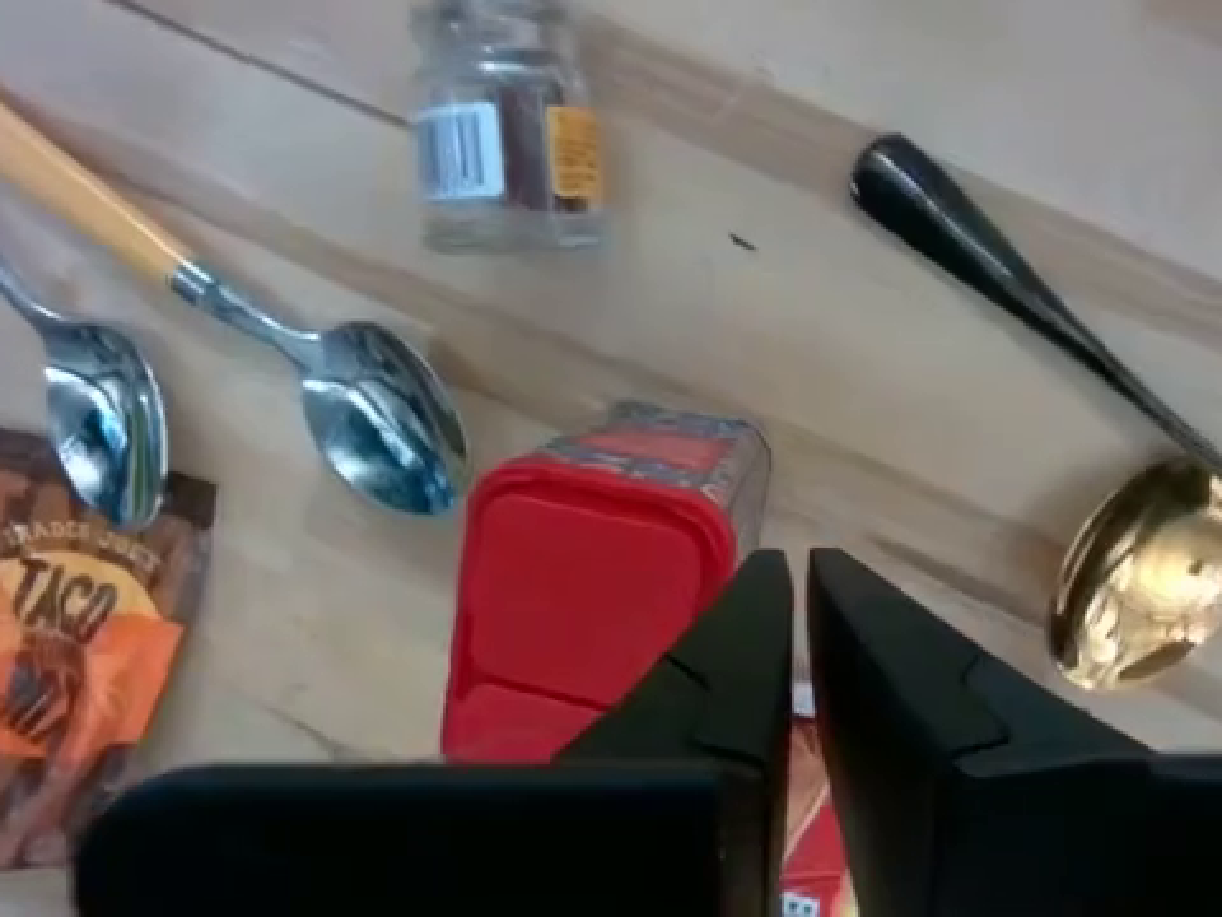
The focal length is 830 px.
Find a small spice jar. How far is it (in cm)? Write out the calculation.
Location: (505, 126)
Edges: (416, 128), (596, 120)
Span in pixels = sqrt((596 - 416)**2 + (128 - 120)**2) = 180 px
Real span ~ 3.8 cm
Distance = focal length * real span / span in pixels = 830 * 3.8 / 180 = 17.5 cm
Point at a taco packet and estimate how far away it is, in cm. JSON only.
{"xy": [44, 625], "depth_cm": 24.6}
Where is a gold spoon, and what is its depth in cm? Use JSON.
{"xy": [1159, 574], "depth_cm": 18.9}
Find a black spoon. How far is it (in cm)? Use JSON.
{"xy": [1022, 291], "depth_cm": 19.8}
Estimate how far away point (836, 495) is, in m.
0.22
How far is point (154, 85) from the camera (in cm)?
21.8
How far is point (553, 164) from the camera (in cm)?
17.4
